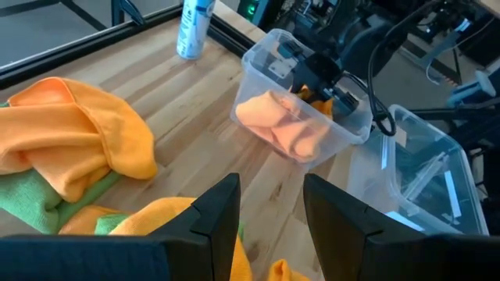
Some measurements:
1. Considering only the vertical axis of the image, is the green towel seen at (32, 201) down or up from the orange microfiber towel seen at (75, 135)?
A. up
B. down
B
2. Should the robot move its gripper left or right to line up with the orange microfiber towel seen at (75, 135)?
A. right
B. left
B
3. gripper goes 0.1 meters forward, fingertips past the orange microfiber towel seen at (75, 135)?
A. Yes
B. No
B
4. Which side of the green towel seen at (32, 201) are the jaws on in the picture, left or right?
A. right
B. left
A
